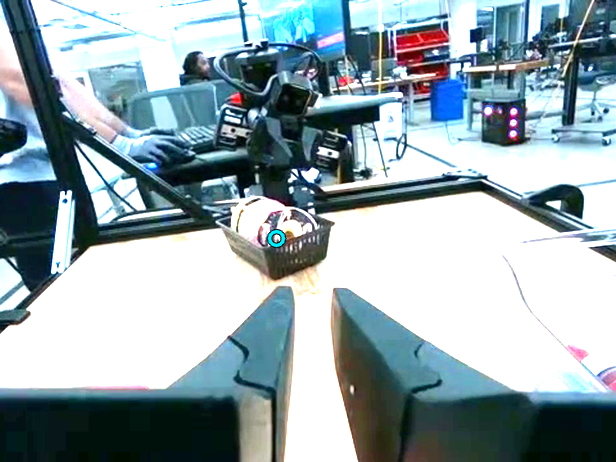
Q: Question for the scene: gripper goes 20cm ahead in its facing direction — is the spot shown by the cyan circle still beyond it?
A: Yep
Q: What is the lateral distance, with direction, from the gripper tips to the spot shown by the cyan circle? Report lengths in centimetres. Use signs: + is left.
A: 0.8
